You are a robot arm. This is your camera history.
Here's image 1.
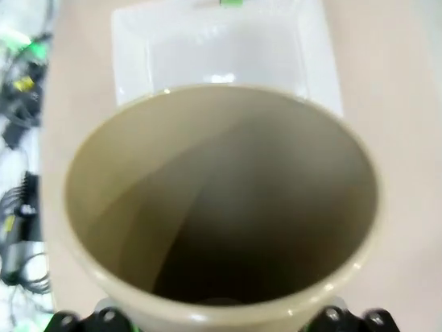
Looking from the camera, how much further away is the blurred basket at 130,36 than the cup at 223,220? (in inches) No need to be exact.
About 9 inches
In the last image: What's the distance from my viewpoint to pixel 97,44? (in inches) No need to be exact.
About 15 inches
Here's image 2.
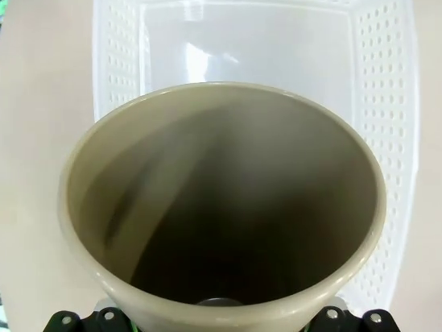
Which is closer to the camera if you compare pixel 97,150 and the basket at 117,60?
Pixel 97,150
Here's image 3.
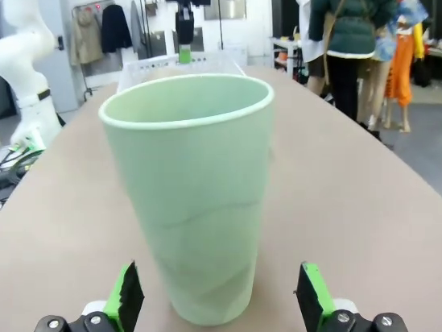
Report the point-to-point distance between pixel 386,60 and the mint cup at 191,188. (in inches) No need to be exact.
About 87 inches
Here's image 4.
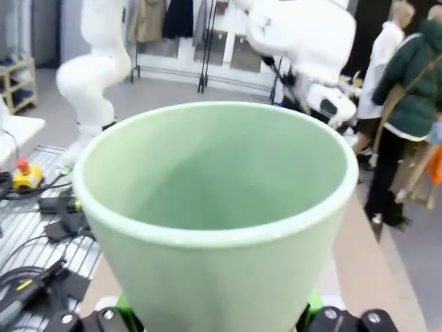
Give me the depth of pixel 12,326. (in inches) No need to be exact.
About 17 inches
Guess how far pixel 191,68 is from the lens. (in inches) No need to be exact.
About 153 inches
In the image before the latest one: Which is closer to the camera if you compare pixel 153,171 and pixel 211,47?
Pixel 153,171
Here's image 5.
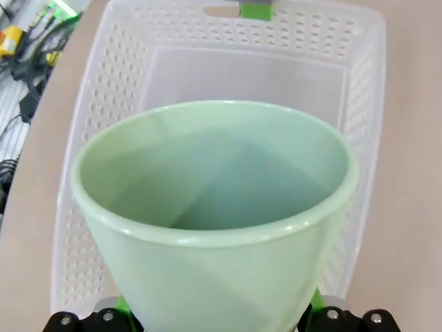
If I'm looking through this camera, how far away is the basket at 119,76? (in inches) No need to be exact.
About 10 inches
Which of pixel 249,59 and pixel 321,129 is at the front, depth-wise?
Pixel 321,129
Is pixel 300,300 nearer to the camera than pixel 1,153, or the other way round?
Pixel 300,300
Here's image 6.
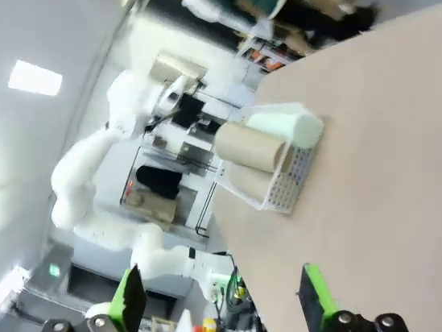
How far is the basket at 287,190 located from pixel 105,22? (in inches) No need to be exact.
About 138 inches
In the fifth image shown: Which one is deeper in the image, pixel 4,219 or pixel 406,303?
Pixel 4,219
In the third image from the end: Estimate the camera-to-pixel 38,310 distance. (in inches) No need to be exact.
About 19 inches
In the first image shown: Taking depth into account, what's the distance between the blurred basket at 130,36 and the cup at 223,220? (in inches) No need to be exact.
About 13 inches
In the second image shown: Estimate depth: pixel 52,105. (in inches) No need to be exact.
About 10 inches
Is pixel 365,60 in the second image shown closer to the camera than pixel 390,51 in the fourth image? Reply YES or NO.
YES
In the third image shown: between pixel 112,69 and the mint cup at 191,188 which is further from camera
Pixel 112,69
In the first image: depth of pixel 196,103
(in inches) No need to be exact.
About 5 inches
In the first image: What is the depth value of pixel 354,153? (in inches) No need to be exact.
About 4 inches
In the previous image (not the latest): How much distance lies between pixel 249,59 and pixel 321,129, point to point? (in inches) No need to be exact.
About 8 inches
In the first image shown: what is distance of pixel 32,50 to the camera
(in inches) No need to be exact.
About 21 inches
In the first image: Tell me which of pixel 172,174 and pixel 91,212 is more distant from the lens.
Pixel 172,174
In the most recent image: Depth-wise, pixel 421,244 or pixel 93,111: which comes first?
Pixel 421,244
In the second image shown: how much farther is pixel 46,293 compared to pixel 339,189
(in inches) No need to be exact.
About 6 inches
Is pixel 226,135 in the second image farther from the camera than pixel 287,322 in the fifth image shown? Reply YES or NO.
YES
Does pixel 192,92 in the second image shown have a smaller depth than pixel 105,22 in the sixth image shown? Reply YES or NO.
YES
